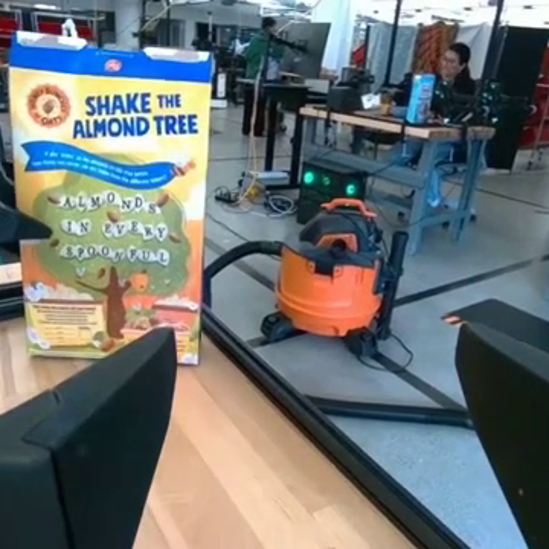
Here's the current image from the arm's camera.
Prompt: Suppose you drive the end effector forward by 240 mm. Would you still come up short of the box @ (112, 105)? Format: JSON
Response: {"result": true}

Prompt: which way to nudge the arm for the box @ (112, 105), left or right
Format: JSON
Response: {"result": "left"}

